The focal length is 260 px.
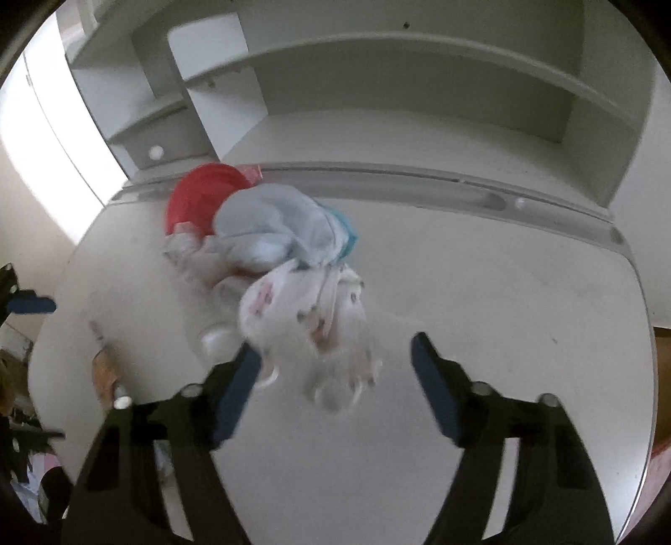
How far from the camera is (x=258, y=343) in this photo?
103 millimetres

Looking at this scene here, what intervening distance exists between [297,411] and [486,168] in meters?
0.26

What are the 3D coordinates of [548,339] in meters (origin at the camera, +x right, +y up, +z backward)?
(0.133, -0.041, -0.117)

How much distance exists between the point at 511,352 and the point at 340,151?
9.26 inches

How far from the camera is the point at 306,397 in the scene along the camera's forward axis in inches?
4.96

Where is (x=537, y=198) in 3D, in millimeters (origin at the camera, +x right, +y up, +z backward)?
(189, 73, -180)

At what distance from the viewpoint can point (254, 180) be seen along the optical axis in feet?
0.77

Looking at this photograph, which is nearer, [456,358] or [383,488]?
[383,488]

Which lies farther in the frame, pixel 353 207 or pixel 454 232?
pixel 353 207

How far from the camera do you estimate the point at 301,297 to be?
0.12 meters

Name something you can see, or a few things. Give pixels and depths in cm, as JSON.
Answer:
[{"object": "white crumpled wrapper", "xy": [301, 314], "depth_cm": 11.8}, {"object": "pale blue bag", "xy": [273, 227], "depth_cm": 12.3}]

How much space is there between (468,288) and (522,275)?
0.05 metres

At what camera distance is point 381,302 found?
5.93 inches

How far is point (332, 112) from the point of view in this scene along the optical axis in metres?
0.31

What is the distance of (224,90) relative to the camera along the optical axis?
0.24 m

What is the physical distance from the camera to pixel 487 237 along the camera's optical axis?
0.17m

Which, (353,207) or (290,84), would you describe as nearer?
(353,207)

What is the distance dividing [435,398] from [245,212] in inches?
4.78
